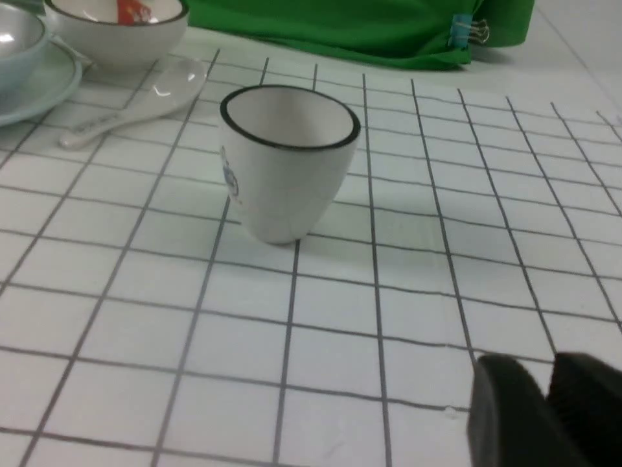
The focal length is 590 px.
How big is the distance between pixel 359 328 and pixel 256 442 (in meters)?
0.09

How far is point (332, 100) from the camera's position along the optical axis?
347mm

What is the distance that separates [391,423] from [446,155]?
266mm

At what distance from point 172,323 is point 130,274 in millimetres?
43

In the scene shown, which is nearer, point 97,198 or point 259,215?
point 259,215

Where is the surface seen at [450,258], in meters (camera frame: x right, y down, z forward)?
(0.088, 0.016, 0.366)

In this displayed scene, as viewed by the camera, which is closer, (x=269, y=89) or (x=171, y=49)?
(x=269, y=89)

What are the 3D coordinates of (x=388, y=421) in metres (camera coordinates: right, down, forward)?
(0.035, 0.086, 0.265)

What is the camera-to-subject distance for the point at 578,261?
382mm

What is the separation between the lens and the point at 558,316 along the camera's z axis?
0.34 metres

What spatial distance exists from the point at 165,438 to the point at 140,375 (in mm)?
35

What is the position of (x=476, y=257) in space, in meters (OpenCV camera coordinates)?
(0.105, 0.015, 0.371)

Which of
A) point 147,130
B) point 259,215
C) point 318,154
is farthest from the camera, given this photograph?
point 147,130

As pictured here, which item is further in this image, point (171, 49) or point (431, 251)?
point (171, 49)

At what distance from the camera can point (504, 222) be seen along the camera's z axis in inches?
16.05

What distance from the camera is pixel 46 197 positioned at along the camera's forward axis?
35.8cm

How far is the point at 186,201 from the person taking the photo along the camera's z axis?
375 mm

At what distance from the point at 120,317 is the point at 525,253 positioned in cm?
25.2

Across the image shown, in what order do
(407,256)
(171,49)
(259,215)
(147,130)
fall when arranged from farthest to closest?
(171,49) → (147,130) → (407,256) → (259,215)

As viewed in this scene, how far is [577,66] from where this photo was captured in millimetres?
690

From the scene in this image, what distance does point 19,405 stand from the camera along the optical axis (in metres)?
0.25

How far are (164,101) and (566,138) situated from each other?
0.35m

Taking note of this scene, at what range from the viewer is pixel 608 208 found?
442 mm
